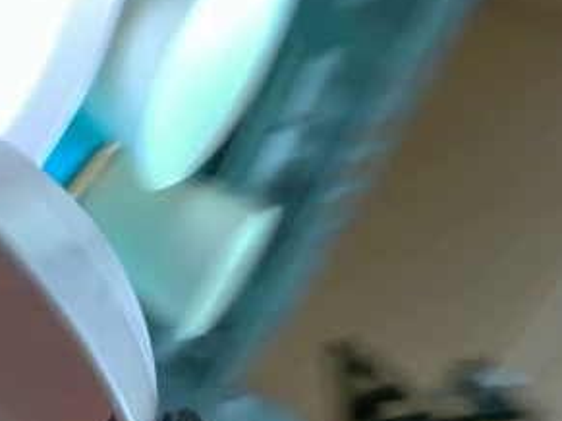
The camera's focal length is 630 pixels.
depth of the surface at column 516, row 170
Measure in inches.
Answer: Looks like 40.2 inches.
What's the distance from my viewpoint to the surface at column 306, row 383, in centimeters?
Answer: It's 106.4 centimeters away.
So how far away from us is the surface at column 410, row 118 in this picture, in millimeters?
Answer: The depth is 1043 millimeters.
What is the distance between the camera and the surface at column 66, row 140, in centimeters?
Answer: It's roughly 26.1 centimeters from the lens.
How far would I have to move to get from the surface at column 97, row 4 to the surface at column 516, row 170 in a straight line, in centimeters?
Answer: About 90.9 centimeters, straight-line.
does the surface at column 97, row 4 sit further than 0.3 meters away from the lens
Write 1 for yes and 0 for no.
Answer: 0
